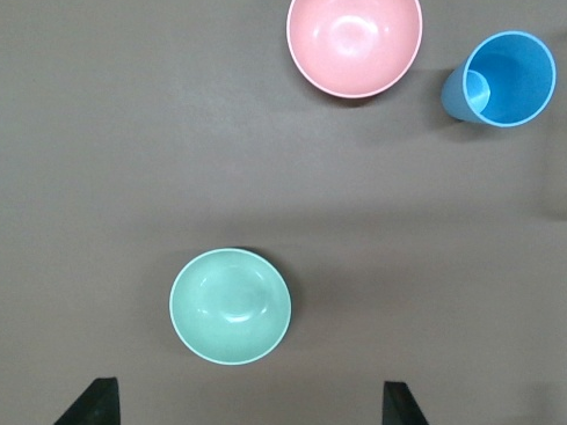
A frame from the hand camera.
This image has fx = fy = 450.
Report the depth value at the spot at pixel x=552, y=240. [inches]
20.8 in
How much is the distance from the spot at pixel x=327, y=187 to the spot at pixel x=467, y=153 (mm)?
166 mm
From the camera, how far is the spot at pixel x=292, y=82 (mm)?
512 mm
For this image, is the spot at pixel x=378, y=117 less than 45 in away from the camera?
yep
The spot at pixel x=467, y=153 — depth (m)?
0.518 m
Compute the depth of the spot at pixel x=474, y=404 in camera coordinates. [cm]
55.8 cm
